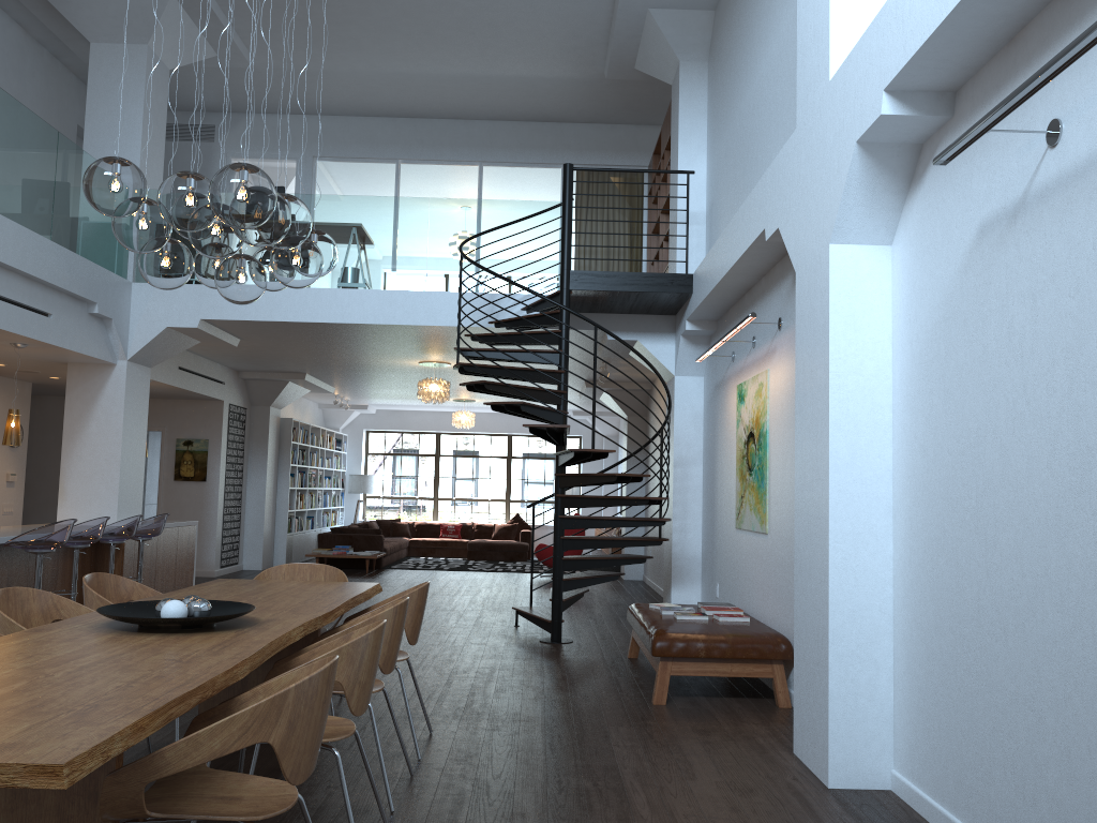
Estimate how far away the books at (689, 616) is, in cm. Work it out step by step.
Edge pixels: (674, 616), (708, 617)
Physical span ≈ 24.4 cm
Span in the image = √((708 - 674)² + (617 - 616)²) = 34 px
Focal length ≈ 950 px
Depth = focal length × physical span / span in the image = 950 × 24.4 / 34 = 681.8 cm
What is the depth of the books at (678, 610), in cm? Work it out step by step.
Edge pixels: (660, 610), (696, 609)
Physical span ≈ 26.6 cm
Span in the image = √((696 - 660)² + (610 - 609)²) = 36 px
Depth = focal length × physical span / span in the image = 950 × 26.6 / 36 = 701.9 cm
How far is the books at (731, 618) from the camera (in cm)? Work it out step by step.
Edge pixels: (712, 617), (750, 618)
Physical span ≈ 27.2 cm
Span in the image = √((750 - 712)² + (618 - 617)²) = 38 px
Depth = focal length × physical span / span in the image = 950 × 27.2 / 38 = 680.0 cm
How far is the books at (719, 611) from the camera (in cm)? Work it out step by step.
Edge pixels: (701, 610), (743, 611)
Physical span ≈ 31.4 cm
Span in the image = √((743 - 701)² + (611 - 610)²) = 42 px
Depth = focal length × physical span / span in the image = 950 × 31.4 / 42 = 710.2 cm
